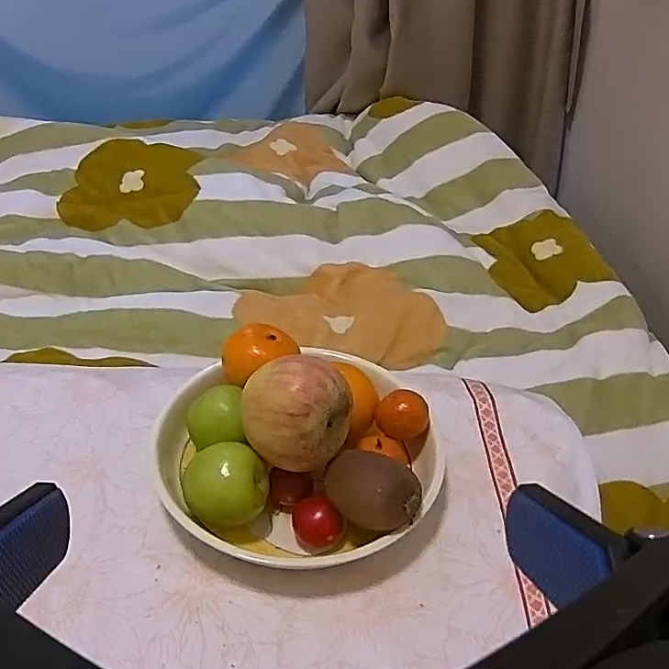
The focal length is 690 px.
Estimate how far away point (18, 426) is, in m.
0.51
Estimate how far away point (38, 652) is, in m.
0.06
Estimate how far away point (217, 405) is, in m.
0.46
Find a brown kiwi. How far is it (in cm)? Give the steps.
Position in the image: (371, 490)
Edge pixels: (325, 475), (420, 507)
Size in the image = sqrt((420 - 325)^2 + (507 - 475)^2) = 100 px
Real size ≈ 6.2 cm
Distance = focal length * real size / size in the image = 690 * 6.2 / 100 = 42.8 cm
